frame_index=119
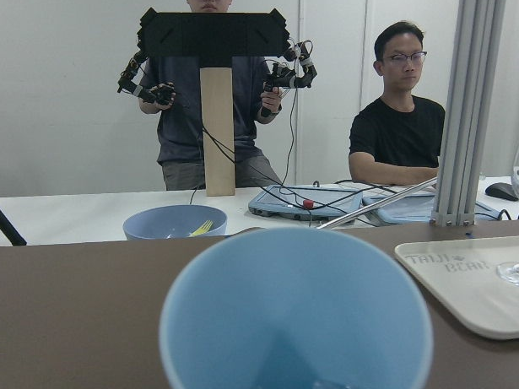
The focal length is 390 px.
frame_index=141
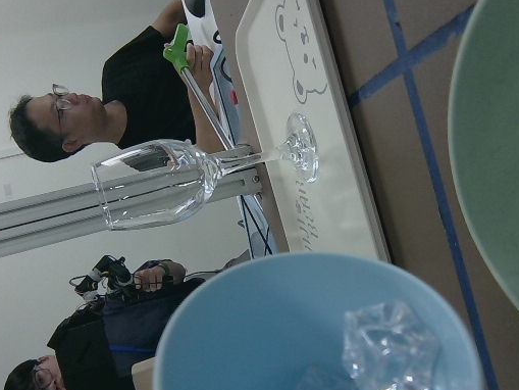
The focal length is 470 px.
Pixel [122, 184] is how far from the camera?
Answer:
Depth: 1.3 feet.
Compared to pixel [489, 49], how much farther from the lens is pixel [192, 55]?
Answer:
3.3 feet farther.
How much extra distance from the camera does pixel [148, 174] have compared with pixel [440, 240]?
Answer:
Pixel [148, 174] is farther by 0.4 feet.
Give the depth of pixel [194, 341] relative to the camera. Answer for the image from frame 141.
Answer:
0.6 feet from the camera.
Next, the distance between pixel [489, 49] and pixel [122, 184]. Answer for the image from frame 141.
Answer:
Around 1.1 feet, point to point.
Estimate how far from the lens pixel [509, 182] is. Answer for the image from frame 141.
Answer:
The depth is 0.6 feet.
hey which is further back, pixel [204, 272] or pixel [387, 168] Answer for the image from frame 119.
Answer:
Pixel [387, 168] is farther.
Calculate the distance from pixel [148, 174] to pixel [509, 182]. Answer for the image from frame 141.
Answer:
1.0 feet
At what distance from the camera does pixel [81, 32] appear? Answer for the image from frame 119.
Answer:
Close to 7.3 feet.
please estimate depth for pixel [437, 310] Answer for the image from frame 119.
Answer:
It's 1.5 feet away.
